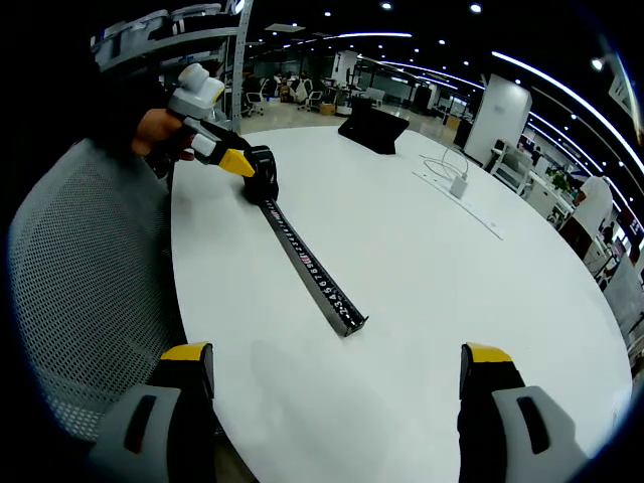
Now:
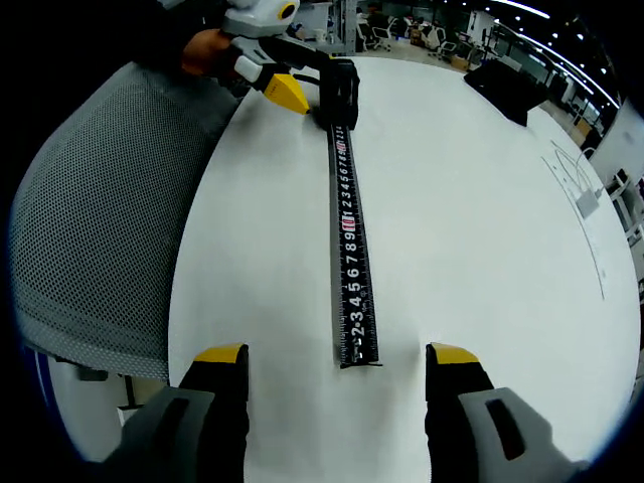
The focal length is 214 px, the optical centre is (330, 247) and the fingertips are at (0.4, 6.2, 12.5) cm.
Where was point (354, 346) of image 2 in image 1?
[346, 318]
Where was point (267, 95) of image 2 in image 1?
[222, 166]
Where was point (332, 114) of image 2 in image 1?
[261, 191]
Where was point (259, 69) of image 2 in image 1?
[213, 145]
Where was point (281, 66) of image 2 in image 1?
[227, 144]
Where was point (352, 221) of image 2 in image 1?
[307, 258]
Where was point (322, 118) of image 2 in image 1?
[251, 197]
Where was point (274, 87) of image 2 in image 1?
[228, 159]
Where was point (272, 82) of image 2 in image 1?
[226, 155]
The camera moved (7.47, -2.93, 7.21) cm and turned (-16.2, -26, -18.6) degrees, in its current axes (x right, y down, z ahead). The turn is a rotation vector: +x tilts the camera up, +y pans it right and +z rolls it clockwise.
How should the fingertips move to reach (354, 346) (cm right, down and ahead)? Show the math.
In image 1: (346, 318)
Lens distortion: small
With the camera's turn undone = (346, 318) rotated by (16.2, 26, 18.6) degrees = (432, 278)
Parallax in x = 432 − 354 = 78 px
Pixels from centre = 432 − 330 = 102 px
Depth = (focal length × move right − pixels from centre × move ahead) / parallax = (214 × 7.47 − 102 × 7.21) / 78 = (1598.58 − 735.42) / 78 = 863.16 / 78 = 11.1 cm
Right of the camera ≈ 1.4 cm
Down from the camera ≈ 5.6 cm
From the fingertips = (right, down, depth) − fingertips = (1.4, 5.6, 11.1) − (0.4, 6.2, 12.5) = (1.0, -0.6, -1.4) cm
Is that point where the fingertips would close? yes
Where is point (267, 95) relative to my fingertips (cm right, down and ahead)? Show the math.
In image 1: (222, 166)
Lens distortion: large, but it has little effect on this depth
With the camera's turn undone = (222, 166) rotated by (16.2, 26, 18.6) degrees = (361, 80)
Parallax in x = 361 − 267 = 94 px
Pixels from centre = 361 − 330 = 31 px
Depth = (focal length × move right − pixels from centre × move ahead) / parallax = (214 × 7.47 − 31 × 7.21) / 94 = (1598.58 − 223.51) / 94 = 1375.07 / 94 = 14.6 cm
Right of the camera ≈ -5.5 cm
Down from the camera ≈ -13.3 cm
From the fingertips = (right, down, depth) − fingertips = (-5.5, -13.3, 14.6) − (0.4, 6.2, 12.5) = (-5.9, -19.5, 2.1) cm
Is that point where the fingertips would close? no
